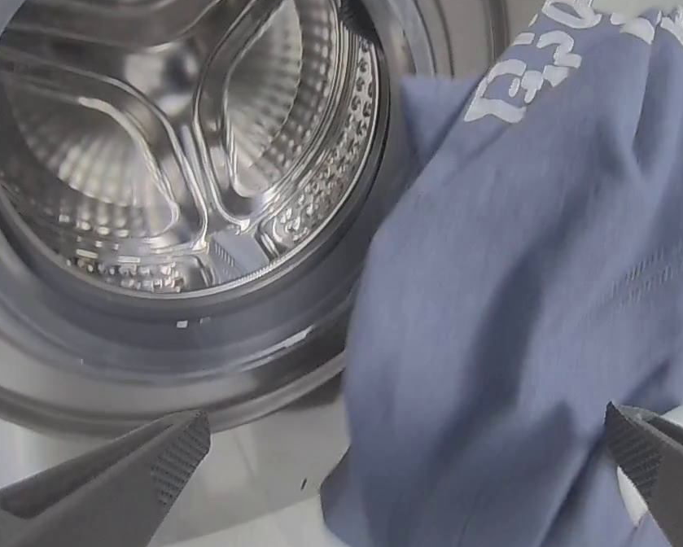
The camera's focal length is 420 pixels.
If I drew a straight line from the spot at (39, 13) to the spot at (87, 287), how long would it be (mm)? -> 299
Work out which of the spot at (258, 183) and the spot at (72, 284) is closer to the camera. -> spot at (72, 284)
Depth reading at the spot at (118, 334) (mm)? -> 292
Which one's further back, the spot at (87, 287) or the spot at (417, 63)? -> spot at (87, 287)
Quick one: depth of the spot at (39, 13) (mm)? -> 340
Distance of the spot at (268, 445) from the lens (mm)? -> 419
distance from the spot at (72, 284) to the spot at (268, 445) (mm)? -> 239
